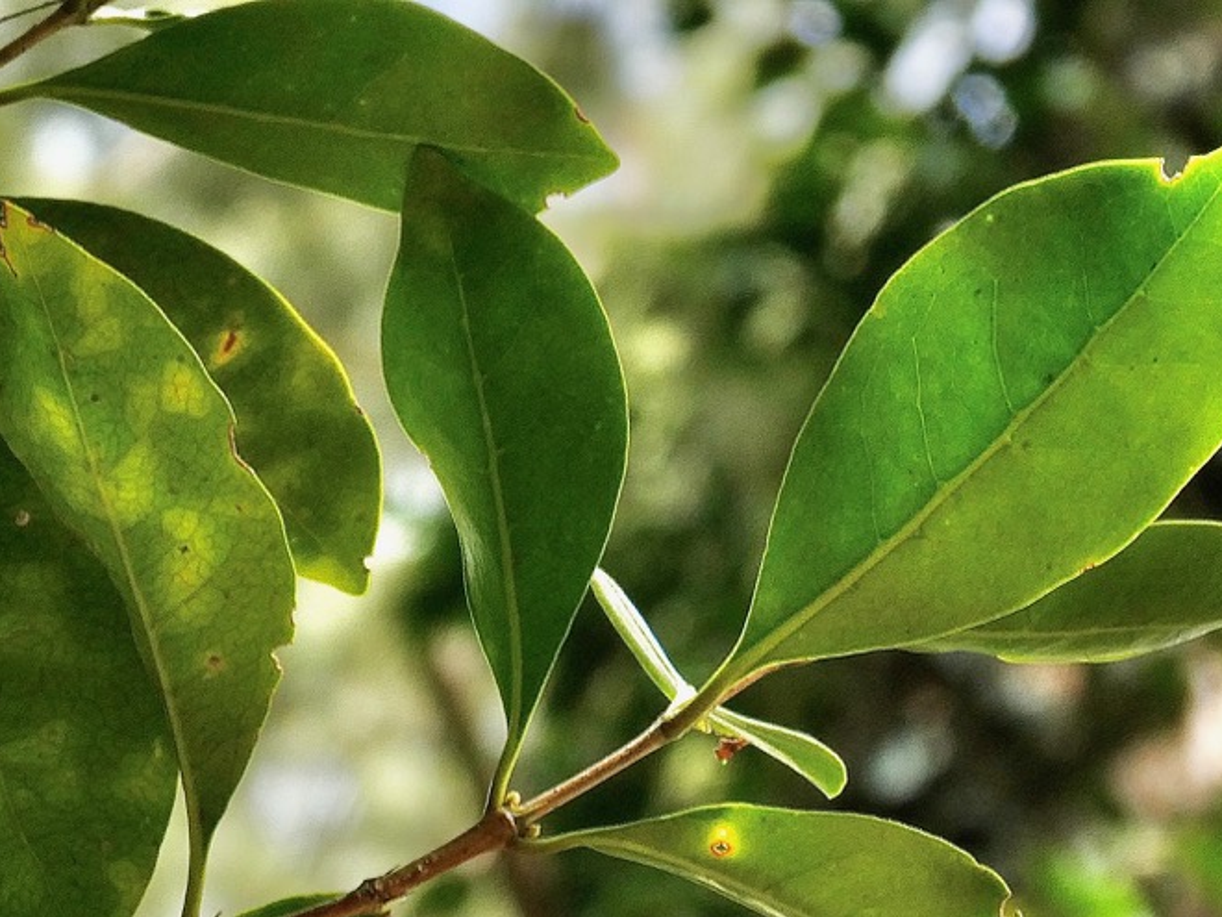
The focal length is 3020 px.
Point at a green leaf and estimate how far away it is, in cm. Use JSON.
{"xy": [141, 489], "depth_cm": 30.8}
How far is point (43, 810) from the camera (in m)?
0.321
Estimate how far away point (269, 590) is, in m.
0.313
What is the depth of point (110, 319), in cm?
30.2
